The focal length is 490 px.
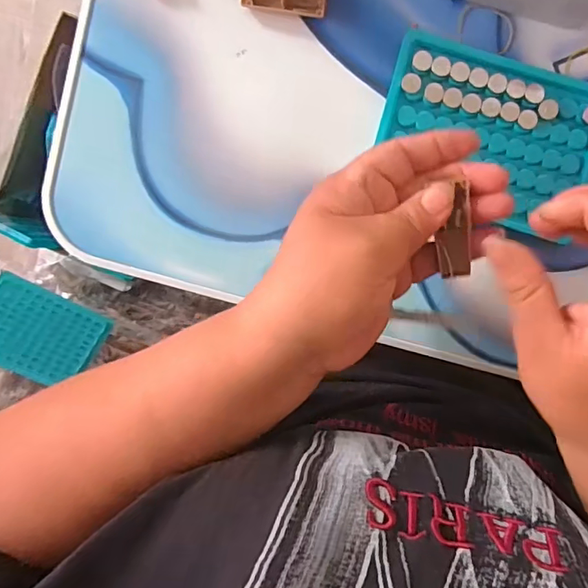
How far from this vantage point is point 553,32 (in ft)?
0.90

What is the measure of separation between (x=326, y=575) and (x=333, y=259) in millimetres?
118

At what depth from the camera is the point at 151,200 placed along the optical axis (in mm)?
323

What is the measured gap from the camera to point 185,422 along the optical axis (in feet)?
0.74

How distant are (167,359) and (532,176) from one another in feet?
0.75

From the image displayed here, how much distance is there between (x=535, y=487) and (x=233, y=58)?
0.956 feet

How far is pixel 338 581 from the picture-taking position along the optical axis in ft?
0.60

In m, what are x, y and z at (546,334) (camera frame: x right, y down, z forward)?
(0.108, 0.017, 0.197)

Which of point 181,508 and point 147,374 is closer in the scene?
point 181,508

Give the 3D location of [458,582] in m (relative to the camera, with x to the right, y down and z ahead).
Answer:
(0.063, 0.109, 0.184)

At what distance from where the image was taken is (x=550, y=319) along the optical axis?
19.7 cm

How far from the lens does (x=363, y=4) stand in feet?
0.95

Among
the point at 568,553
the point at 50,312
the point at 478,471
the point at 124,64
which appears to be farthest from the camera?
the point at 50,312

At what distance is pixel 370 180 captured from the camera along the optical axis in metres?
0.23

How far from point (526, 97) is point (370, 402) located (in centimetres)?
20.3

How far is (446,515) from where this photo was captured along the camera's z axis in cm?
20.5

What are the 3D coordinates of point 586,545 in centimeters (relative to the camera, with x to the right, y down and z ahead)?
(12.7, 10.8, 20.0)

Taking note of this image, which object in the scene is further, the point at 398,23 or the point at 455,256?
the point at 398,23

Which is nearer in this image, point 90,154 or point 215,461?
point 215,461

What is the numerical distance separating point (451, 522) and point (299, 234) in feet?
0.46

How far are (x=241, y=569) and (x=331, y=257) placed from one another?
119 millimetres

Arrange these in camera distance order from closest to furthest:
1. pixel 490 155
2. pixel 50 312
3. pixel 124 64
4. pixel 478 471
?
pixel 478 471 → pixel 490 155 → pixel 124 64 → pixel 50 312

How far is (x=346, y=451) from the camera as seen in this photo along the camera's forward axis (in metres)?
0.23
